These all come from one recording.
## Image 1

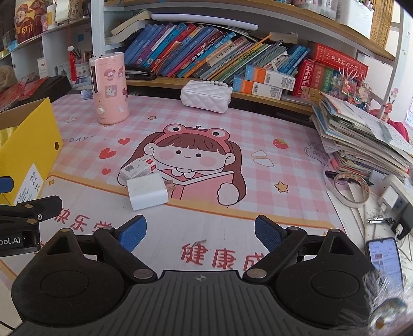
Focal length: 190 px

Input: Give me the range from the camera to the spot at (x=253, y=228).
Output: About 244 mm.
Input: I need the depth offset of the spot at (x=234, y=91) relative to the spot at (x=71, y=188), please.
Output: The gap is 250 mm.
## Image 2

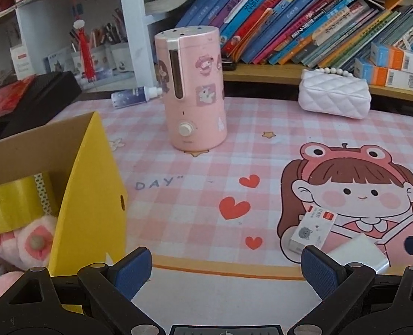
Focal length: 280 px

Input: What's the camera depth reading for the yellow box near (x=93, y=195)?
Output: 207 mm or so.
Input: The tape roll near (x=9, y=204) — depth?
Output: 207 mm from the camera.
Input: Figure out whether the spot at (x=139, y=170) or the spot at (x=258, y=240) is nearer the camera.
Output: Closer: the spot at (x=258, y=240)
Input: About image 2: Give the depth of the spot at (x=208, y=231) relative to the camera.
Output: The depth is 279 mm.
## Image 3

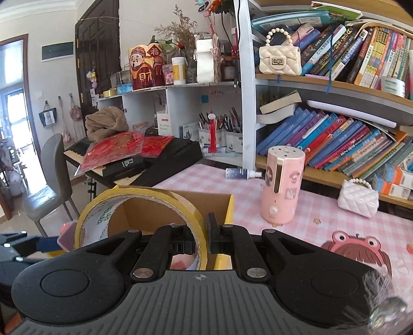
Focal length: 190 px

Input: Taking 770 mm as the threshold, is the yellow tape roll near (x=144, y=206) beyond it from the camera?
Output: no
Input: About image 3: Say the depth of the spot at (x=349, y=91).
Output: Looks like 425 mm.
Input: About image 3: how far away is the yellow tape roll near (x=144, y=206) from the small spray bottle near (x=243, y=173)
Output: Estimated: 343 mm.
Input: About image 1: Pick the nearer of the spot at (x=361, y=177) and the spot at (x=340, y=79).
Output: The spot at (x=361, y=177), by the look of it.
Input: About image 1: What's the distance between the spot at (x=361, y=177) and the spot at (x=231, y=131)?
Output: They're about 320 mm apart.
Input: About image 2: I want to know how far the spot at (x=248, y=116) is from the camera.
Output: I'd say 466 mm.
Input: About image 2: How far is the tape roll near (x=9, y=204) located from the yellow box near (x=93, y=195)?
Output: Looks like 93 mm.
